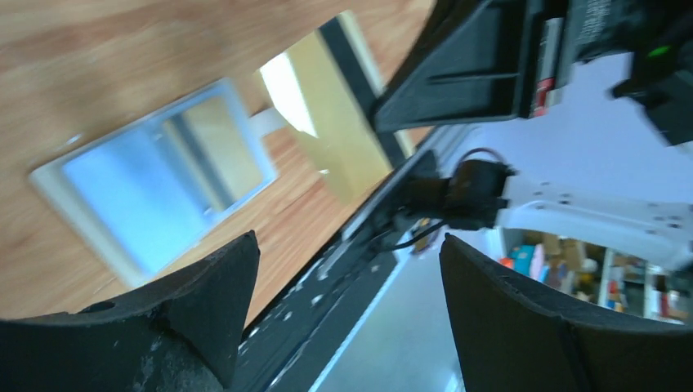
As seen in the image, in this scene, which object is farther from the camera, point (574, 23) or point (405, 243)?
point (405, 243)

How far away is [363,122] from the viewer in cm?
18.2

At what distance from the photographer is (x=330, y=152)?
18.0 cm

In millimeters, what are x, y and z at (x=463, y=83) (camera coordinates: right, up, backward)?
(60, 63, -192)

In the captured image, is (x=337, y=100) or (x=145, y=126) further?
(x=145, y=126)

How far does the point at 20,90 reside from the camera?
20.9cm

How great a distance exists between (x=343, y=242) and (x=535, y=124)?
18.97 inches

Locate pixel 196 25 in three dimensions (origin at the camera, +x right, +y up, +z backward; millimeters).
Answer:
(-128, 143, -287)

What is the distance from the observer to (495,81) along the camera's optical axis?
0.196 m

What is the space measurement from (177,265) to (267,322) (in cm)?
11.6

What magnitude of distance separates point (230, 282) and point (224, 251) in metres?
0.010

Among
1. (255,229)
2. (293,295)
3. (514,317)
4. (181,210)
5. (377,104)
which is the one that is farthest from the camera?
(293,295)

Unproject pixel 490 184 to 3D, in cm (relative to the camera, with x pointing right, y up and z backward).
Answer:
(17.4, 2.0, -44.6)

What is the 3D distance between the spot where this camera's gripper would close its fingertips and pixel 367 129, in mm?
65

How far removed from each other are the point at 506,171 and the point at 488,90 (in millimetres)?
282

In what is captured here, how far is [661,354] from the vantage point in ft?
0.153

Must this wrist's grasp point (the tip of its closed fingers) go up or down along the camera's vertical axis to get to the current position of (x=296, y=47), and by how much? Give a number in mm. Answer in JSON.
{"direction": "up", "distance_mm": 83}

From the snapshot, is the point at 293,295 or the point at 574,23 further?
the point at 293,295

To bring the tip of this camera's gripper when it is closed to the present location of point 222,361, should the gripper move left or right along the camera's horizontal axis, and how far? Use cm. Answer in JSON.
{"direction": "left", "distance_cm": 3.8}

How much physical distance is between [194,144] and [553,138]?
65.2cm

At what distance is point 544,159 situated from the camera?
71.3 cm

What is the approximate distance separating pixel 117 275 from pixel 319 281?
21.3 centimetres

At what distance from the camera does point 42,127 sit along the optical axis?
21.7 centimetres

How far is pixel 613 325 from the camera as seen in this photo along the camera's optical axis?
6.1 cm

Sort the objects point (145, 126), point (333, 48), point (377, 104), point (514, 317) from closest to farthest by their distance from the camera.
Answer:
1. point (514, 317)
2. point (333, 48)
3. point (377, 104)
4. point (145, 126)

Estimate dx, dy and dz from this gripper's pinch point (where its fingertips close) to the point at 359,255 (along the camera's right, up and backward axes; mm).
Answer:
(9, -56, -319)

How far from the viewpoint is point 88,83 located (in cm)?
23.4
